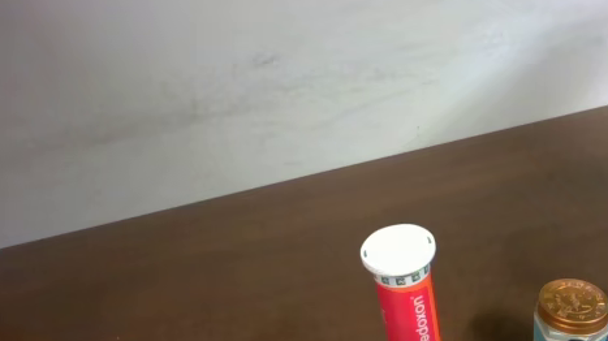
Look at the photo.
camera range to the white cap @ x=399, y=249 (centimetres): 18.2
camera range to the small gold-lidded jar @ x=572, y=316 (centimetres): 24.0
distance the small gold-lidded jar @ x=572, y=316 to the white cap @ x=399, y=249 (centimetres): 12.7
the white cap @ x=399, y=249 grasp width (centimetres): 3.2
